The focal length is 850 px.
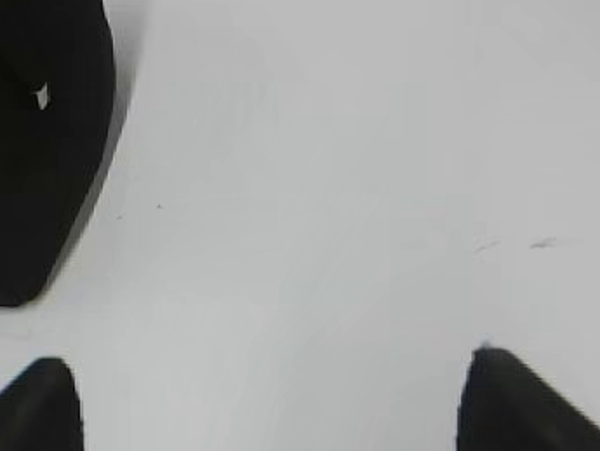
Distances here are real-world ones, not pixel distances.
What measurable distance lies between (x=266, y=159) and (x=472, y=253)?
0.115 meters

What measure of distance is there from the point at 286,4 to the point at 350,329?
0.711 feet

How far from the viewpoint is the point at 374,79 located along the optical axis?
0.473 meters

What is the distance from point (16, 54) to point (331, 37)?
0.193 meters

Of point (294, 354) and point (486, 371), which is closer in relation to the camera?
point (486, 371)

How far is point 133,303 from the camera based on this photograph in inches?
15.49

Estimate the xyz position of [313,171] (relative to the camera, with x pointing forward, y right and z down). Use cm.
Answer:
(43.7, 0.7, -2.8)

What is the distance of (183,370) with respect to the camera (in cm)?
37.5

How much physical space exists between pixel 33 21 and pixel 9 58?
19 mm

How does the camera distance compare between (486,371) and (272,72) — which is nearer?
(486,371)

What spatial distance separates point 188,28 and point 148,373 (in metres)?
0.216

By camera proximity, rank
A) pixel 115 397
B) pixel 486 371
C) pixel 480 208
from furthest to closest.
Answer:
pixel 480 208, pixel 115 397, pixel 486 371

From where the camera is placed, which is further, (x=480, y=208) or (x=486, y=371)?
(x=480, y=208)

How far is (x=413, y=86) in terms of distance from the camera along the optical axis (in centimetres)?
47.0

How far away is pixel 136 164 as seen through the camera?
43.9cm

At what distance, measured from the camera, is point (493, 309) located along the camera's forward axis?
1.284 ft

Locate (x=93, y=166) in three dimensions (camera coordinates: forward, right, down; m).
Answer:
(0.420, -0.102, -0.029)

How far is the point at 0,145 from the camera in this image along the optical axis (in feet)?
1.185

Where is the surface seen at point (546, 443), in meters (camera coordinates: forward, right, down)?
(0.092, 0.026, 0.023)

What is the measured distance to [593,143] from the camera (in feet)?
1.466

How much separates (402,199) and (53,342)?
0.181 metres

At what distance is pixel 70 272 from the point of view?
0.403 meters

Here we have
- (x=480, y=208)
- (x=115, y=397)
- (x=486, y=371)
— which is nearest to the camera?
(x=486, y=371)
